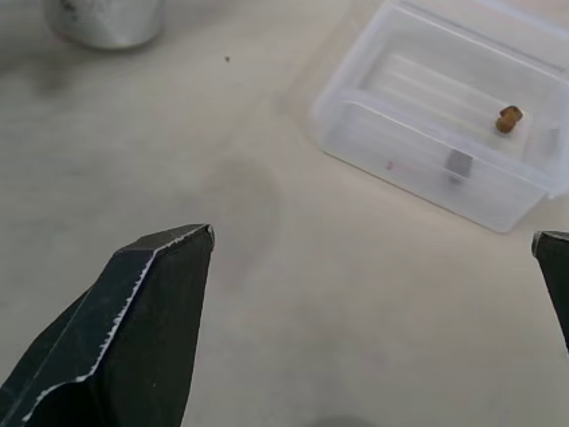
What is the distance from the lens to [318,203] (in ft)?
0.749

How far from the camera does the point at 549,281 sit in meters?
0.097

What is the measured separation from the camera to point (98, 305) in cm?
6.9

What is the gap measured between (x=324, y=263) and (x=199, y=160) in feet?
0.236

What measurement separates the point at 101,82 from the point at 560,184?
219 mm

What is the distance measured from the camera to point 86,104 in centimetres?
24.4

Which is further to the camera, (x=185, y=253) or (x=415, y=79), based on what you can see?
(x=415, y=79)

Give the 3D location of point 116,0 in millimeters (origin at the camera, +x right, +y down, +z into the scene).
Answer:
(-76, -97, 243)

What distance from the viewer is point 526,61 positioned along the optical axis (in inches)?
11.21

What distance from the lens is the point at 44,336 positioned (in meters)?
0.066

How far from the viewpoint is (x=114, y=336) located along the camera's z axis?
65 mm

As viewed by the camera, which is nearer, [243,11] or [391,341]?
[391,341]

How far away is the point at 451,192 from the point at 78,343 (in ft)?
0.639

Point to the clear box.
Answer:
(459, 108)

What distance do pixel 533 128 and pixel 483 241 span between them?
80mm

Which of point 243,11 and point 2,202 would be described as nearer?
point 2,202

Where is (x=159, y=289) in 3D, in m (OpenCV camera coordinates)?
(-0.017, 0.011, 0.076)

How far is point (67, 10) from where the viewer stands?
0.809 ft
